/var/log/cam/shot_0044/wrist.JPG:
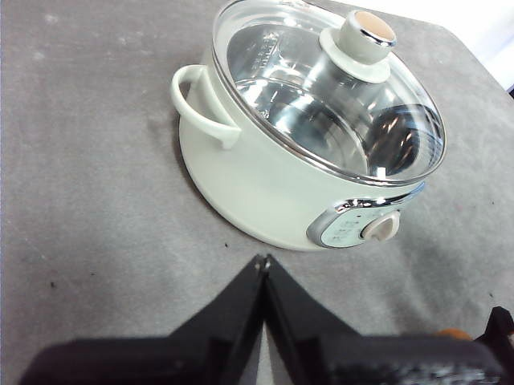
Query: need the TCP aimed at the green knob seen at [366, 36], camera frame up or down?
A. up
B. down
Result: A.
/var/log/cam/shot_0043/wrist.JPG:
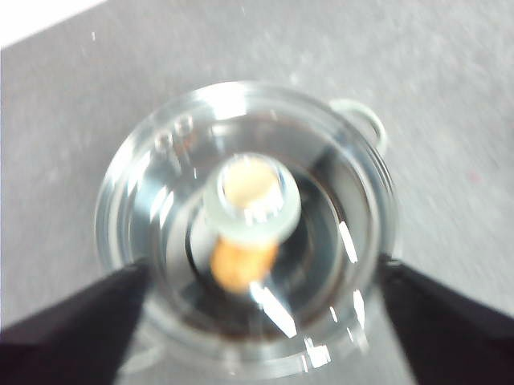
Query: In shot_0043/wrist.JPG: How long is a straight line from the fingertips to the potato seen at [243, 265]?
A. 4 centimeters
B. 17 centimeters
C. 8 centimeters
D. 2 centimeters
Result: B.
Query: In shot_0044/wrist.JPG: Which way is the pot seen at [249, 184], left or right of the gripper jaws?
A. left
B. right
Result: A.
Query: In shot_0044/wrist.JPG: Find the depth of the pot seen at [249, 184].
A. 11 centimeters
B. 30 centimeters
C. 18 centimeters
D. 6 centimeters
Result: B.
